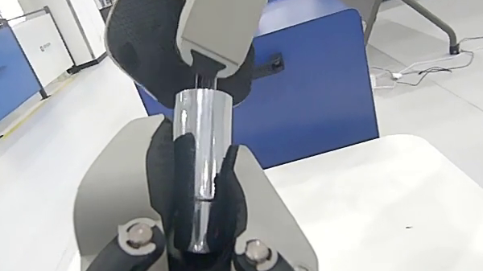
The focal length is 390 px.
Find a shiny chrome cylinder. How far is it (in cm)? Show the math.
Pixel: (202, 116)
Endpoints: (202, 88), (202, 252)
Size in pixels = 252 − 88 = 164 px
Actual size ≈ 5.0 cm
Depth = focal length × actual size / size in pixels = 390 × 5.0 / 164 = 11.9 cm
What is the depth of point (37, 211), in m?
2.29
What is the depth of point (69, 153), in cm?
300.4
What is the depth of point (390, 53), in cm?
263.2
